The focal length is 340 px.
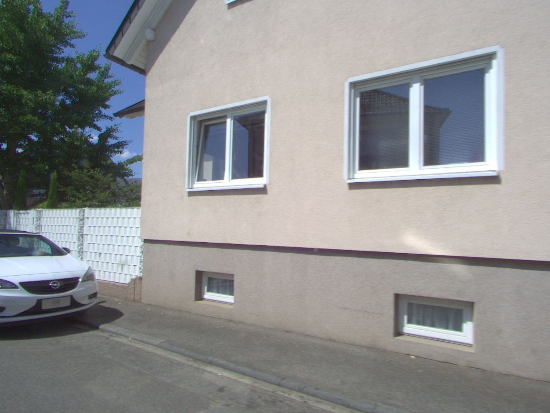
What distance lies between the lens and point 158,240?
6.81 meters

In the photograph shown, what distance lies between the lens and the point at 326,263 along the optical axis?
4785mm

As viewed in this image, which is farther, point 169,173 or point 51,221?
point 51,221

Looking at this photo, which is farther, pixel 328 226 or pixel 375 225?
pixel 328 226

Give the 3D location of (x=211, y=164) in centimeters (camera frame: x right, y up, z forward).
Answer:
(-183, 116, 990)

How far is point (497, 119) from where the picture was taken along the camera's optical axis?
147 inches

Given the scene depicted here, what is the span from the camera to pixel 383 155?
15.6ft

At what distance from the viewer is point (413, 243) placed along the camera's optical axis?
4.11 m

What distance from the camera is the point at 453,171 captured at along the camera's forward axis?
3990 mm

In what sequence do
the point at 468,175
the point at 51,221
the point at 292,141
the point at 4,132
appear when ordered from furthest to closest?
the point at 4,132 → the point at 51,221 → the point at 292,141 → the point at 468,175

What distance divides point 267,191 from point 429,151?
2.44 meters

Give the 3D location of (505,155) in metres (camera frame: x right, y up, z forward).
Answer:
(2.56, 0.54, 3.62)

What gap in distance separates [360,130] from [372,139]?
11.6 inches

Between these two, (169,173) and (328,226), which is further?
(169,173)

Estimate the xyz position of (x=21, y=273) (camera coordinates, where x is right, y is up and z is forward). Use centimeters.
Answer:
(-364, -93, 504)

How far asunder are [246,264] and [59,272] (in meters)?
2.88

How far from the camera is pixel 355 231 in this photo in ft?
14.9

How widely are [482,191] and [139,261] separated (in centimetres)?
655

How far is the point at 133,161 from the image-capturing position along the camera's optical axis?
20.3 metres

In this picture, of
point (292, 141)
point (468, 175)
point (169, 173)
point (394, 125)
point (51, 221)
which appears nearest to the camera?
point (468, 175)

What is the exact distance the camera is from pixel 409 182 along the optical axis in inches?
165

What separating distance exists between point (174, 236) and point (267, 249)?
2.14 m

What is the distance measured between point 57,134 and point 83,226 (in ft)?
30.9
